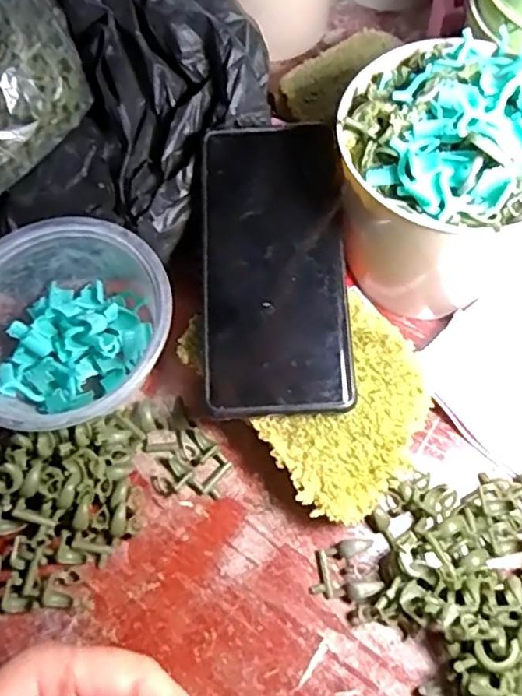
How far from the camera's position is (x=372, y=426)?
1.017 ft

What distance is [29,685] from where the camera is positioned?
248 mm

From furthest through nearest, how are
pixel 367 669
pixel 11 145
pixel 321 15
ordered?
1. pixel 321 15
2. pixel 11 145
3. pixel 367 669

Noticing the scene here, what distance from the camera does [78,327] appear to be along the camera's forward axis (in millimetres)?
325

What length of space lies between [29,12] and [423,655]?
41.3 cm

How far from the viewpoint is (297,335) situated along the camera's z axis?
305 millimetres

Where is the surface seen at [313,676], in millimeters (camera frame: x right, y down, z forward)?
(25, 153, 303)

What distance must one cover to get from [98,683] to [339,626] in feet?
0.38

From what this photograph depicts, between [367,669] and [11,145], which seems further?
[11,145]

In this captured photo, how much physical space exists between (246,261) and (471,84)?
13.9 centimetres

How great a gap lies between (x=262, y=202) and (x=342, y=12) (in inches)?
9.98

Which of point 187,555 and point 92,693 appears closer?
point 92,693

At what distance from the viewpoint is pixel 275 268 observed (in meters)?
0.32

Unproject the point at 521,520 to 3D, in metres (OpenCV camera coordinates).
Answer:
(0.132, 0.085, 0.312)

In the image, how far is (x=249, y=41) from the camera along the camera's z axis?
364 millimetres

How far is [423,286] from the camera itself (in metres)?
0.35

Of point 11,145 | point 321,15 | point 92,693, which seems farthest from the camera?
point 321,15

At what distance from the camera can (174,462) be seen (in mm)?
335

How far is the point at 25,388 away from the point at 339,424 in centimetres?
16.9

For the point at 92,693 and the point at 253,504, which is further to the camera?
the point at 253,504

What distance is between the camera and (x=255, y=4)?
39.1 cm

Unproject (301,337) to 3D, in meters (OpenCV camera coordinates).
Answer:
(0.021, -0.007, 0.305)
